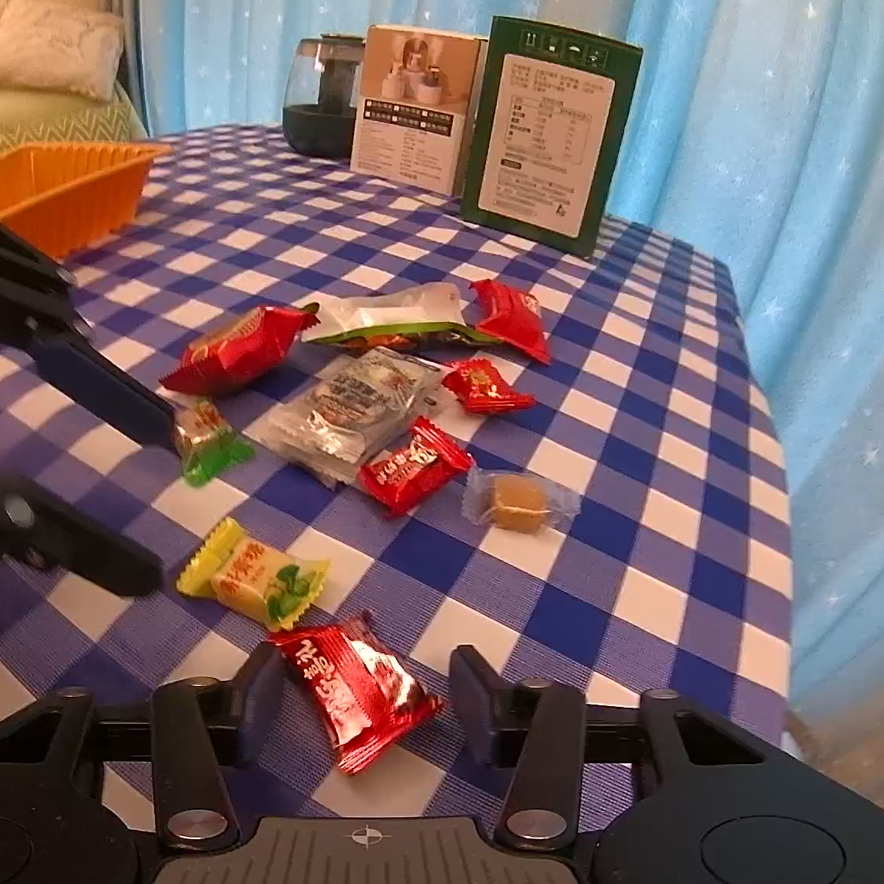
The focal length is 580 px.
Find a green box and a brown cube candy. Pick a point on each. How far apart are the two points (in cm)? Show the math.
Green box: pixel (550, 135), depth ≈ 38.7 cm
Brown cube candy: pixel (519, 503), depth ≈ 21.7 cm
Difference across the image ≈ 32.7 cm
Depth difference = 38.7 − 21.7 = 17.0 cm
Distance = √(difference across the image² + depth difference²) = √(32.7² + 17.0²) = 36.9 cm
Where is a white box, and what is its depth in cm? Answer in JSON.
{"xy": [414, 108], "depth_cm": 49.5}
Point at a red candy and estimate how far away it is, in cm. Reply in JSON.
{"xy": [360, 692], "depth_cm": 15.4}
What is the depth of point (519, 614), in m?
0.195
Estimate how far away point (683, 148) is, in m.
0.532
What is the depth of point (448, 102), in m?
0.472
